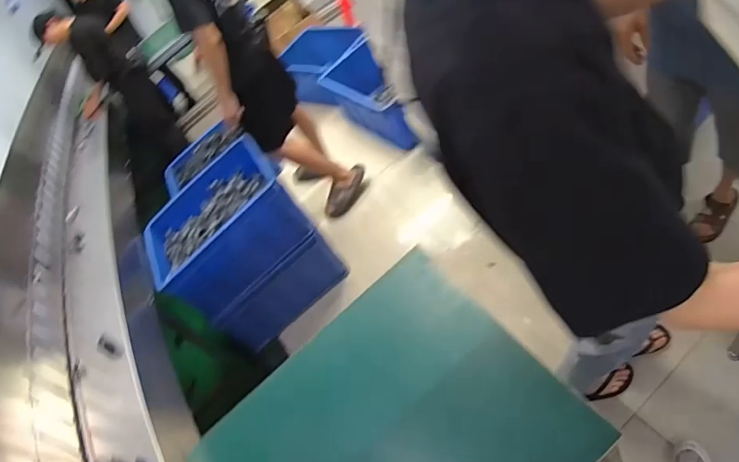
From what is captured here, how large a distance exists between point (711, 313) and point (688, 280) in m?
0.04

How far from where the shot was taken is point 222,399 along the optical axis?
6.573 ft

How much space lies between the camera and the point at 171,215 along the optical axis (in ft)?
5.95

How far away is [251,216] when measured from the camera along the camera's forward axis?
1.61 m

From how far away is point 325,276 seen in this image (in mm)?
1891

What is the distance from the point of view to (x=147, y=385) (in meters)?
1.26

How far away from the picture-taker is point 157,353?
134.3 cm

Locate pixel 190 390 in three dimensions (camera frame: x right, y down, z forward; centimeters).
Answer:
(-79.3, 67.2, 191.6)

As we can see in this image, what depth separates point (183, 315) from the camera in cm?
172.5

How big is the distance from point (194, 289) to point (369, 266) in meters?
0.68

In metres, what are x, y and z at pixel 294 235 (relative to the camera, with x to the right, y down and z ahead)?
(-0.268, 0.019, 1.719)

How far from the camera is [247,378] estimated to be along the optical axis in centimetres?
198.0

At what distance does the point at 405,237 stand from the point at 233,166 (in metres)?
0.74

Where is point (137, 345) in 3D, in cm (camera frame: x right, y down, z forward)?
(-73.1, 35.3, 135.8)

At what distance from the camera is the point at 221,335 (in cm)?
183.1
